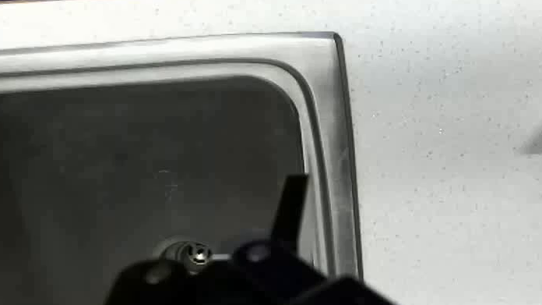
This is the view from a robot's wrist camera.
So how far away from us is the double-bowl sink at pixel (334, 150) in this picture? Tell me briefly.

54.7 centimetres.

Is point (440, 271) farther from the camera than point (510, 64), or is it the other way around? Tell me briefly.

Point (440, 271), by depth.

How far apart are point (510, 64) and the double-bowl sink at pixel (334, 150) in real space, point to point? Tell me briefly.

approx 18.4 centimetres

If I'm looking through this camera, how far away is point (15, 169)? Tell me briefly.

Close to 72.6 centimetres.

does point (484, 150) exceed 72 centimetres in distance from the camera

No.

